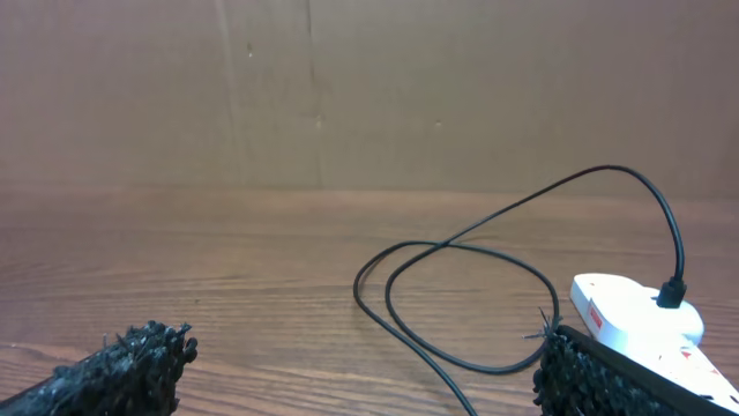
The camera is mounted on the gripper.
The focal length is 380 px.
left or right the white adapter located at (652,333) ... right
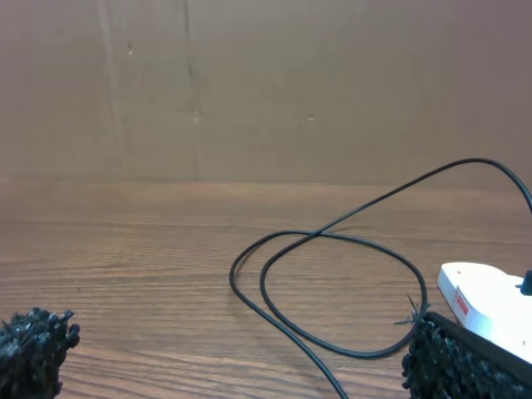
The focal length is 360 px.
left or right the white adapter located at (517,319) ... right
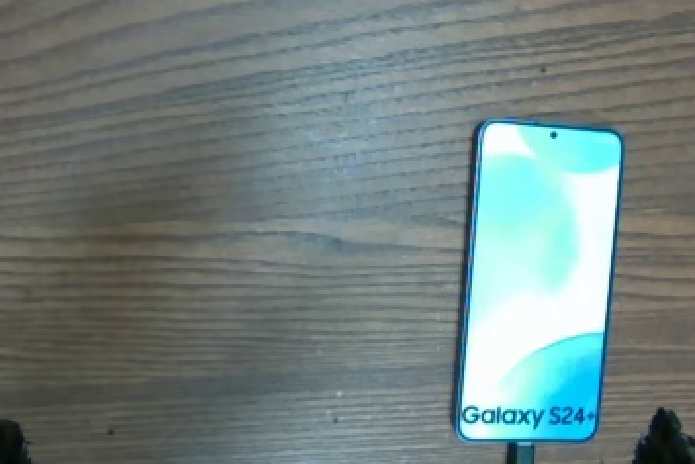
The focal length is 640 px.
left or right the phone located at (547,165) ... right
